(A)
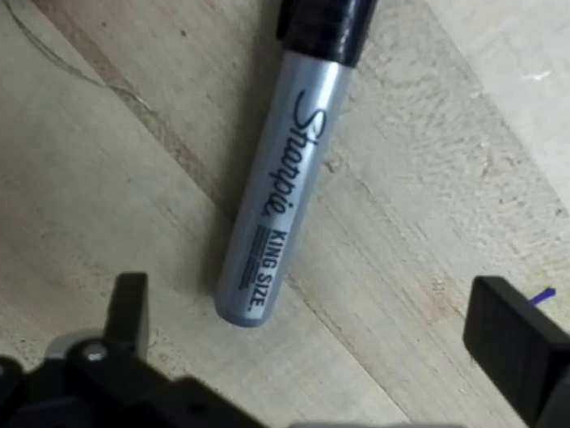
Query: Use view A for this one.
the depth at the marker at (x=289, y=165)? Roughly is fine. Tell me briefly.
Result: Relative to the camera, the marker at (x=289, y=165) sits at a depth of 7 in.
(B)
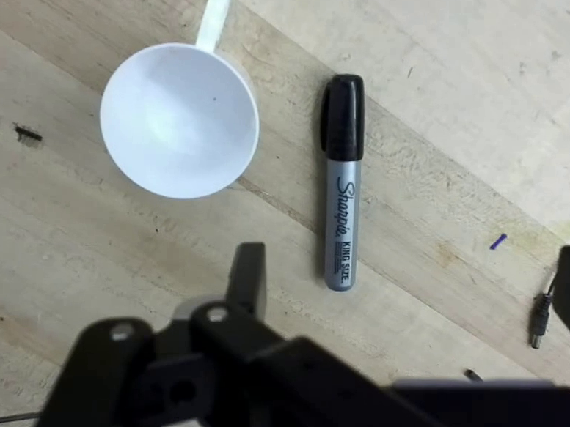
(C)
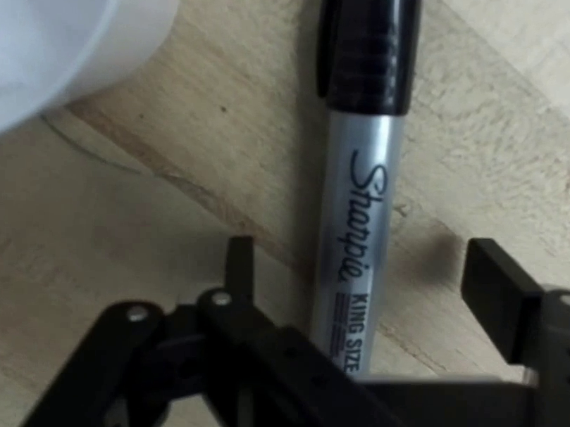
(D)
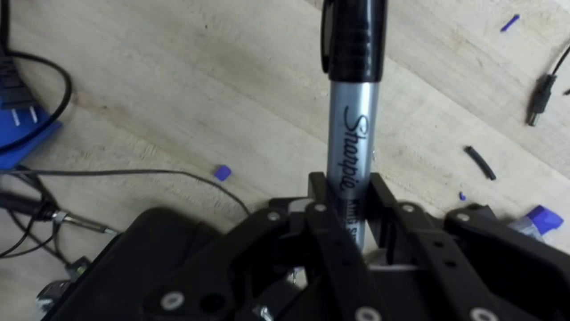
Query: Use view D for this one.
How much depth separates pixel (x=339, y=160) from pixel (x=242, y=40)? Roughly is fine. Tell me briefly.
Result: Seen from the camera, pixel (x=242, y=40) lies further off than pixel (x=339, y=160) by about 5 in.
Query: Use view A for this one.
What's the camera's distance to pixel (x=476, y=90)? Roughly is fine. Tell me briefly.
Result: Pixel (x=476, y=90) sits 8 in from the camera.
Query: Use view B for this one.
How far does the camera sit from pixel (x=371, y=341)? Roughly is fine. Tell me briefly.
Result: Relative to the camera, pixel (x=371, y=341) sits at a depth of 16 in.
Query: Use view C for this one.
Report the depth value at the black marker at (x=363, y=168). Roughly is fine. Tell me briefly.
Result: The range from the camera to the black marker at (x=363, y=168) is 6 in.
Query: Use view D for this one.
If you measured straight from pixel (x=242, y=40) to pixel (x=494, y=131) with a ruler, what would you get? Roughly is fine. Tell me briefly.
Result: Straight-line distance, pixel (x=242, y=40) to pixel (x=494, y=131): 9 in.
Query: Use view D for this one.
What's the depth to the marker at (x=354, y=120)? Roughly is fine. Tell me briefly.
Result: From the lens, the marker at (x=354, y=120) is about 6 in away.
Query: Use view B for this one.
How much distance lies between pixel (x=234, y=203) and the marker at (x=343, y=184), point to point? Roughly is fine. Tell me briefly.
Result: Going straight from pixel (x=234, y=203) to the marker at (x=343, y=184) covers 3 in.
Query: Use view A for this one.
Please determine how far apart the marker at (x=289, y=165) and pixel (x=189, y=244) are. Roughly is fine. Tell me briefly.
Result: distance from the marker at (x=289, y=165) to pixel (x=189, y=244) is roughly 2 in
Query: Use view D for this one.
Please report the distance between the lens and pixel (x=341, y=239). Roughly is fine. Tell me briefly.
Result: Pixel (x=341, y=239) is at a depth of 4 in.
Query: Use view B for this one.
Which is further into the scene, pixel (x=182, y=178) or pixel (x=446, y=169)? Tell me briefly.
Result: For pixel (x=182, y=178) versus pixel (x=446, y=169), the deeper object is pixel (x=446, y=169).
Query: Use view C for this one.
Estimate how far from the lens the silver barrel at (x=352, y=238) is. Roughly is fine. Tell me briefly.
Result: The z-distance from the camera to the silver barrel at (x=352, y=238) is 6 in.
